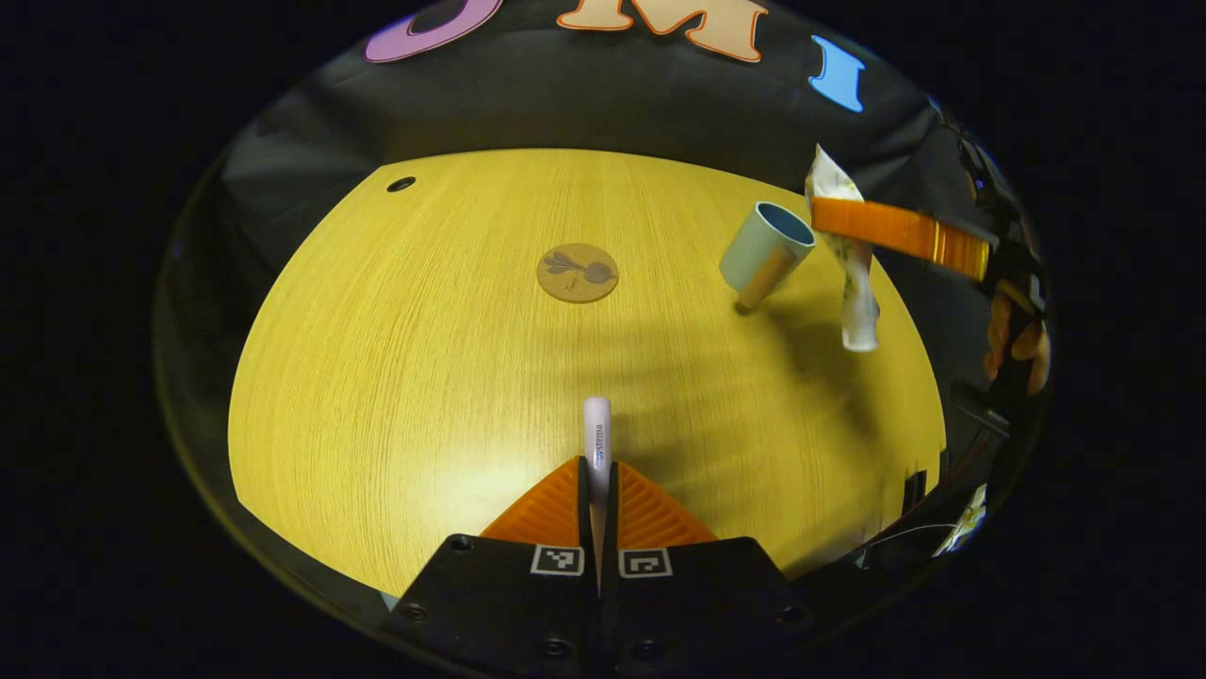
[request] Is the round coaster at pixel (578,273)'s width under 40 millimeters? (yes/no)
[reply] no
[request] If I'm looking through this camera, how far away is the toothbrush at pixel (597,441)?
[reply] roughly 141 millimeters
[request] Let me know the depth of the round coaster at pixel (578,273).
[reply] roughly 283 millimeters
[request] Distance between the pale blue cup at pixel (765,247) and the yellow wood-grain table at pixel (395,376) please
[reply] roughly 355 millimeters
